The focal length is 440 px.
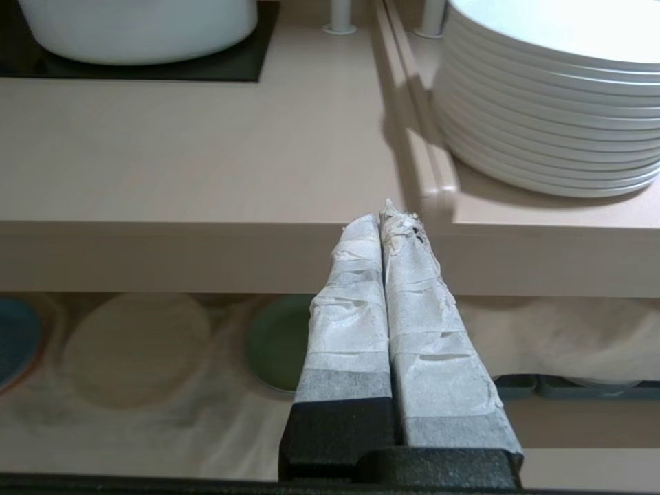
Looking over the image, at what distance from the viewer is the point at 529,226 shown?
35.0 cm

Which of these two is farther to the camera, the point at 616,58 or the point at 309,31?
the point at 309,31

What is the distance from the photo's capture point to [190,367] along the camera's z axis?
2.336ft

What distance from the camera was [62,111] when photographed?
47.0 cm

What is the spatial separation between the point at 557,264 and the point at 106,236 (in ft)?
1.238

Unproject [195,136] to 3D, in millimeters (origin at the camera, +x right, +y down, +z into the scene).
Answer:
(-131, -109, 437)

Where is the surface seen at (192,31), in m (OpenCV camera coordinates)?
(-0.170, -0.267, 0.550)

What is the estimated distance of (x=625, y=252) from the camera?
1.196 ft

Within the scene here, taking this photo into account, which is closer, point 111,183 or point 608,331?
point 111,183

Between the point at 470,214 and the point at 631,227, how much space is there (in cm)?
13.0

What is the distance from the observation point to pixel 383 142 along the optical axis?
0.429 m

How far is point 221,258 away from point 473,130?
23.4 centimetres

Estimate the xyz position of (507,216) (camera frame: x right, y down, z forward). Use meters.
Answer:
(0.145, -0.025, 0.355)

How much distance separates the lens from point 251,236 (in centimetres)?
35.7

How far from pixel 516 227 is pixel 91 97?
1.506 feet

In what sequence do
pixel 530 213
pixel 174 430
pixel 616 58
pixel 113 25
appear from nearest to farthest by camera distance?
pixel 616 58
pixel 530 213
pixel 113 25
pixel 174 430

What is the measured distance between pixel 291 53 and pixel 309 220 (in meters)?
0.335

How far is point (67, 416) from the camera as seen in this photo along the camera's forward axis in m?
0.673

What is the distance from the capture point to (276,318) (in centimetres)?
75.5

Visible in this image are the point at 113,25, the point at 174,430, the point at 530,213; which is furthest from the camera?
the point at 174,430

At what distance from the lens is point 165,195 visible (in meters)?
0.368

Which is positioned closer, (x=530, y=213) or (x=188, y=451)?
(x=530, y=213)

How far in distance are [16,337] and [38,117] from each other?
0.462 m
